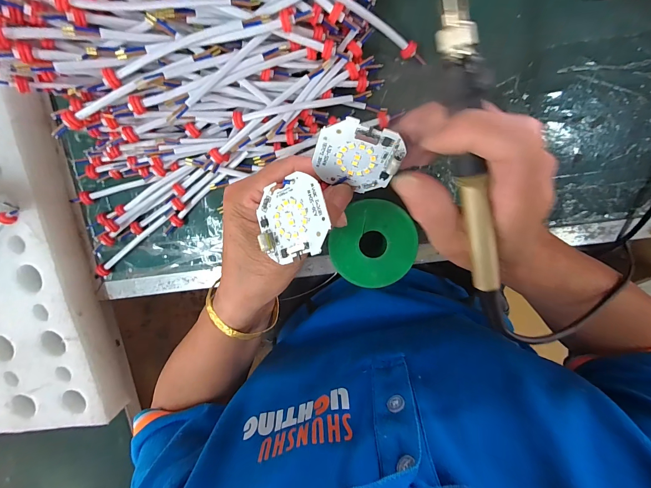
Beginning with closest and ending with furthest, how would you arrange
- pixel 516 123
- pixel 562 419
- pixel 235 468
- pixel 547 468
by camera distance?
pixel 516 123 < pixel 547 468 < pixel 562 419 < pixel 235 468

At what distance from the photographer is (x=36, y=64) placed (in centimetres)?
20.8

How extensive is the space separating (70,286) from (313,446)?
0.932ft

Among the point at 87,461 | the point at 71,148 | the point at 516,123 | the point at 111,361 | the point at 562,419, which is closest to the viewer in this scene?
the point at 516,123

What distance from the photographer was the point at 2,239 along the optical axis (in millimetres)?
299

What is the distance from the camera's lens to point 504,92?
279 millimetres

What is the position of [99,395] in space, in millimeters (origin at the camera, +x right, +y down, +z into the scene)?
(-240, 160, 333)

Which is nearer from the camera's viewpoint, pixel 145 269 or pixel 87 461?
pixel 145 269

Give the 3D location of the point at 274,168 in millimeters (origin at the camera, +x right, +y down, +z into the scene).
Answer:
(-31, -46, 191)

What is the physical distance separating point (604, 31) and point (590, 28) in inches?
0.52

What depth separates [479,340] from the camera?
0.263 meters

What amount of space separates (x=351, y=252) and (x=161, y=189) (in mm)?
197

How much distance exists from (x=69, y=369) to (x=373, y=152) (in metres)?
0.379

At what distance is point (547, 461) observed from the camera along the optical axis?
17.7cm

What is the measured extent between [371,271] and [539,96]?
218mm

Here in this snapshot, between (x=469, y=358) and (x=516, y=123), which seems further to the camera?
(x=469, y=358)

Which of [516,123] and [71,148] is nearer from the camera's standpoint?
[516,123]

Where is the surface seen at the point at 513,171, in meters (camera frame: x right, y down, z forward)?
(0.079, -0.031, 0.133)

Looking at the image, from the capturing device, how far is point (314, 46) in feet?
0.811

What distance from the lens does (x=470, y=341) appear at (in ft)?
0.865

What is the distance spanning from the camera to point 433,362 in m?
0.250

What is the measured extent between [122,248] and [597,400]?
0.417 meters

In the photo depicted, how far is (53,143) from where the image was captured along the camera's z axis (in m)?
0.312
